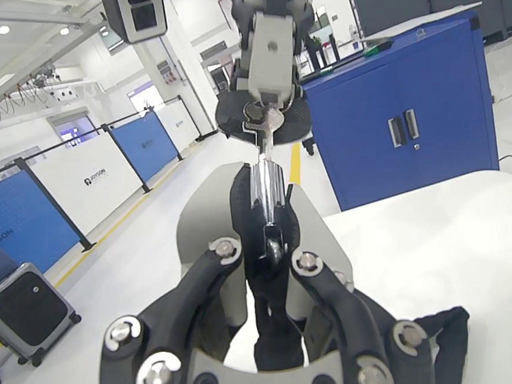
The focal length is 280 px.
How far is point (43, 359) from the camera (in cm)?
167.1
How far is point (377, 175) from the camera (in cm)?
109.7
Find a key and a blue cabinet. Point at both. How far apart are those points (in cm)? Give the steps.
Key: at (264, 117), depth ≈ 15.3 cm
Blue cabinet: at (406, 99), depth ≈ 97.4 cm
Gap across the image ≈ 56.8 cm
Depth gap = 97.4 − 15.3 = 82.1 cm
Total distance = √(gap across the image² + depth gap²) = √(56.8² + 82.1²) = 99.8 cm
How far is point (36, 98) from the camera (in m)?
5.340
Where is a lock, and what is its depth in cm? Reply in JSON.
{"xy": [269, 188], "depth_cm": 13.1}
